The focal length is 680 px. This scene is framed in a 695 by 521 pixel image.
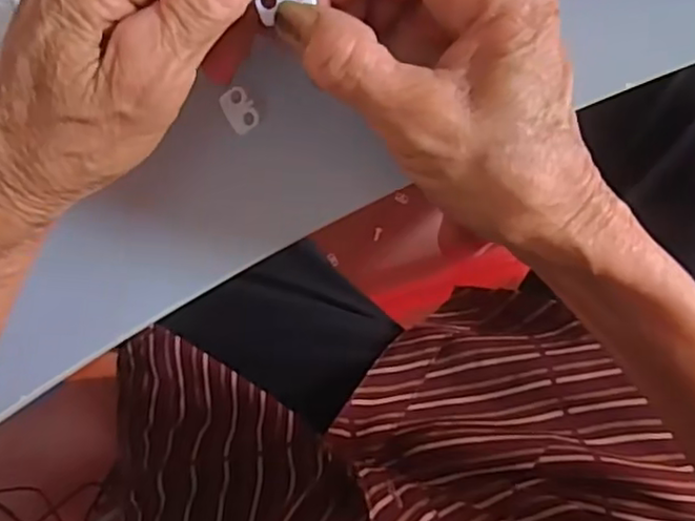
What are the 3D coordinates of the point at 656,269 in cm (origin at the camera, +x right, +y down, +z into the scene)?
(9.8, 0.2, 21.6)

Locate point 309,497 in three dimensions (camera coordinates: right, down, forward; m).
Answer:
(-0.020, 0.125, 0.381)

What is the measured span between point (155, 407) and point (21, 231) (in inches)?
10.53

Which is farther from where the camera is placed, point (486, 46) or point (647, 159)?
point (647, 159)

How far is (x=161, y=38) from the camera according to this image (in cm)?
18.1

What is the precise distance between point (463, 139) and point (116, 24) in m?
0.10

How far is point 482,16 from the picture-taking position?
0.19m

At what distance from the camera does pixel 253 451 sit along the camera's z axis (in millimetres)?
416

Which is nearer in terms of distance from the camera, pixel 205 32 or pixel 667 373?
pixel 205 32

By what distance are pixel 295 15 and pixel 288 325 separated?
1.160ft

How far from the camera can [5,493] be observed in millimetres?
1119

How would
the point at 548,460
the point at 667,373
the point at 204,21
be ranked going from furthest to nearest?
the point at 548,460
the point at 667,373
the point at 204,21

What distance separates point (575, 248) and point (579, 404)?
0.760 feet

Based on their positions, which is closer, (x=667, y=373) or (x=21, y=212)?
(x=21, y=212)

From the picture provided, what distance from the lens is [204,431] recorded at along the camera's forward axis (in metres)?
0.43

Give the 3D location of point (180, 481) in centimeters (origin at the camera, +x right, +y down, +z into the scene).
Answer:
(-10.0, 13.0, 42.4)

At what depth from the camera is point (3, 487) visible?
3.664 feet

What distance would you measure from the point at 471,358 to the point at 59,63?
0.32m

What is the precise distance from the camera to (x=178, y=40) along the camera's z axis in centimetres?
18.3

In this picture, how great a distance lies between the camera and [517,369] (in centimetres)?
42.3

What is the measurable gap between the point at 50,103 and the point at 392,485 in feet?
0.77

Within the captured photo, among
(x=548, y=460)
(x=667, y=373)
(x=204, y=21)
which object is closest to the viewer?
(x=204, y=21)

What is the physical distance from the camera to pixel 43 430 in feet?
3.74
